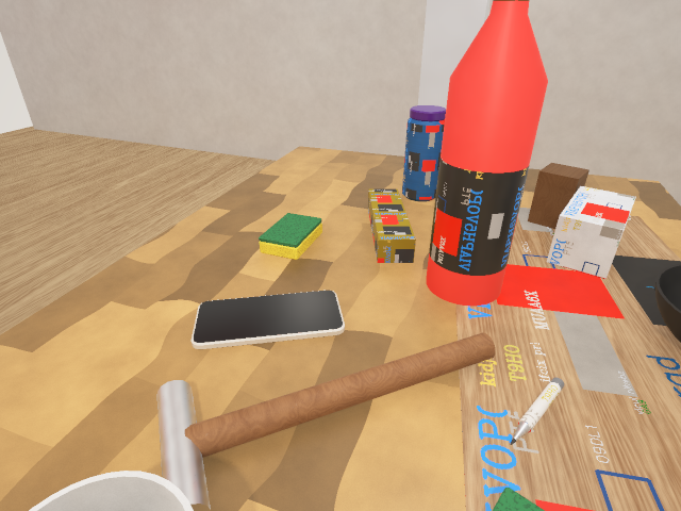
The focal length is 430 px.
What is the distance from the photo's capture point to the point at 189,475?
0.276 metres

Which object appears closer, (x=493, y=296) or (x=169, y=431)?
(x=169, y=431)

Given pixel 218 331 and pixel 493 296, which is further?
pixel 493 296

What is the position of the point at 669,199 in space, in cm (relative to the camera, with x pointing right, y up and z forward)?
(58.3, 9.9, 75.4)

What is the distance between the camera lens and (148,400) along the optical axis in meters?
0.362

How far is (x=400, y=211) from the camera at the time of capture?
0.620 m

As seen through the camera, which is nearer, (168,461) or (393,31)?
(168,461)

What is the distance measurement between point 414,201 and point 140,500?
618 millimetres

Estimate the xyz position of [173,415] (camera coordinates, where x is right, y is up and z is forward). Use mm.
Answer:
(-124, -119, 316)

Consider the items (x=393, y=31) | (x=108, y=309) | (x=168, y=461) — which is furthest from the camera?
(x=393, y=31)

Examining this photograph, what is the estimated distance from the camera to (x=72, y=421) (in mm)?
344

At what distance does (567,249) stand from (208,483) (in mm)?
481

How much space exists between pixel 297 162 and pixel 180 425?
0.713 meters

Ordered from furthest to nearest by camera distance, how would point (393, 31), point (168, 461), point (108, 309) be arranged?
1. point (393, 31)
2. point (108, 309)
3. point (168, 461)

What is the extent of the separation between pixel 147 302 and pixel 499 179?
1.312 ft

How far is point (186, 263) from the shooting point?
561mm

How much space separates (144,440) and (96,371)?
0.104 metres

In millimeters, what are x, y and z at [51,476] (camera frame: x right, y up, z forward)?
(-205, -157, 303)

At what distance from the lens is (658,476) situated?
0.993ft

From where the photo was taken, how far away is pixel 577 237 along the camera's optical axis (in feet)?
1.729

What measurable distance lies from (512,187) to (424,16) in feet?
8.086

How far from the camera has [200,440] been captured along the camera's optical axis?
0.302 m

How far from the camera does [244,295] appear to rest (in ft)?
1.631
